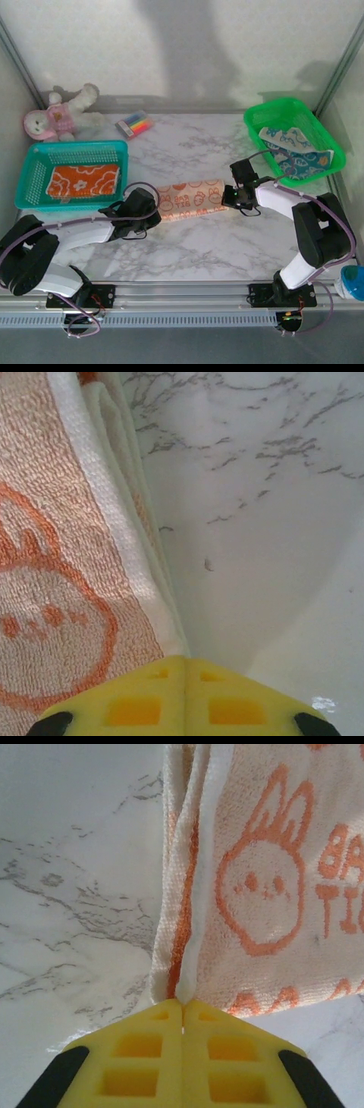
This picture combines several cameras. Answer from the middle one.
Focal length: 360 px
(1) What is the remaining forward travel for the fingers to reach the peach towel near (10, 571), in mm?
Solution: Roughly 16 mm.
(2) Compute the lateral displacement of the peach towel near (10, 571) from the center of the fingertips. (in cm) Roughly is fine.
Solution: For the peach towel near (10, 571): 5 cm to the left.
